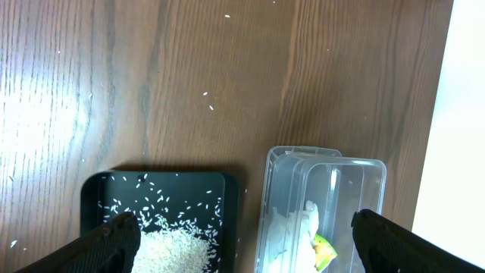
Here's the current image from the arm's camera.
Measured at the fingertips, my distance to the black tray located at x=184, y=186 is 10.6 inches.
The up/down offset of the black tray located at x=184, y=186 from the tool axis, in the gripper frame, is 5.6 inches down.
